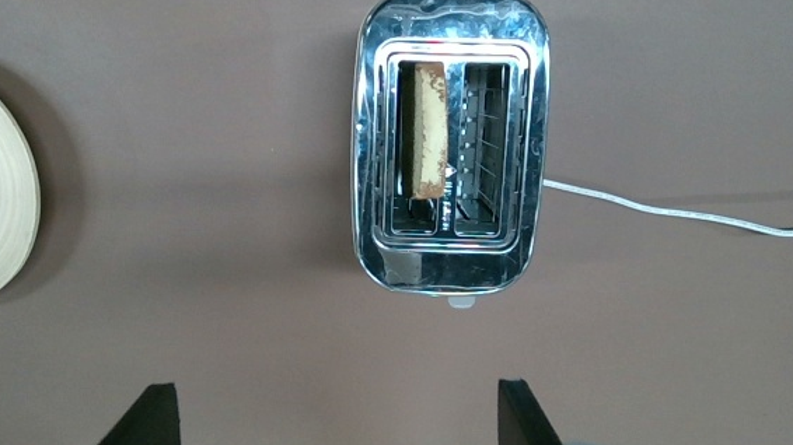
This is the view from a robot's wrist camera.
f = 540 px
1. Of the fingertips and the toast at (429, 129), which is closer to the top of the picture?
The toast at (429, 129) is nearer the top of the picture than the fingertips.
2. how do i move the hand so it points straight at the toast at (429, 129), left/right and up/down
The move is 5.3 cm right and 7.9 cm up.
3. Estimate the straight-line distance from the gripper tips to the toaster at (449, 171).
The gap is 29.4 cm.
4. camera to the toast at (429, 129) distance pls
The depth is 39.9 cm.
